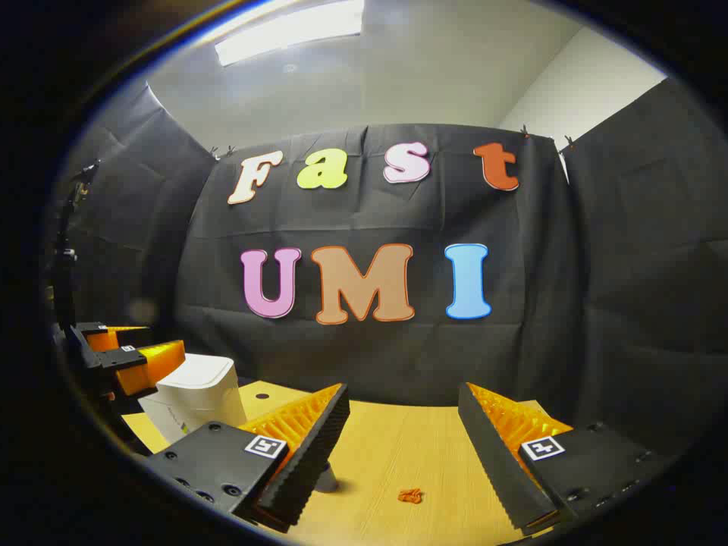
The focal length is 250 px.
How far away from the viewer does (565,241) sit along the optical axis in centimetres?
75.1

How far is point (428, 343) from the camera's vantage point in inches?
31.08

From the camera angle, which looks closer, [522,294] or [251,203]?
[522,294]

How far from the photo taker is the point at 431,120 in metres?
1.73

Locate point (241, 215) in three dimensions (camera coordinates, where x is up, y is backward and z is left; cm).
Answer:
(33.2, -111.2, 61.6)

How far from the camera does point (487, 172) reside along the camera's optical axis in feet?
3.12

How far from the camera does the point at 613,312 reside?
530 millimetres

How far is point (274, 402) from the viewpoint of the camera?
2.391 feet

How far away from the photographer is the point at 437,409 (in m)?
0.67

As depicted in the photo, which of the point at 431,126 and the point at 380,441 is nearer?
the point at 380,441

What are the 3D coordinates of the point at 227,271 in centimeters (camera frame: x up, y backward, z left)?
(2.6, -102.9, 63.0)

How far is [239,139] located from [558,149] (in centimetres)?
275.5

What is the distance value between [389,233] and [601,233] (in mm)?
867

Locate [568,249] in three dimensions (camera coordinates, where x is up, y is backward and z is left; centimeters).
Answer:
(13.4, -73.8, -78.9)

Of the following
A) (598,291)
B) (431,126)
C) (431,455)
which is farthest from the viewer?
(431,126)

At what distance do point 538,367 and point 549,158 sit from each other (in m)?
1.15

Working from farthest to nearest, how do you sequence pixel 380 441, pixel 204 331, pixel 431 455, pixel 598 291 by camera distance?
pixel 204 331, pixel 598 291, pixel 380 441, pixel 431 455

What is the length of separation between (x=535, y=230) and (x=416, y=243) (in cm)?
48.1

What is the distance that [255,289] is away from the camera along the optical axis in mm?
969

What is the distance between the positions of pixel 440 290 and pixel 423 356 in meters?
0.27

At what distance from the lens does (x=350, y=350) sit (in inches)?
33.09

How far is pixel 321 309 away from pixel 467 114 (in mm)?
2199

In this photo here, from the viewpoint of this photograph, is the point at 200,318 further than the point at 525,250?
Yes
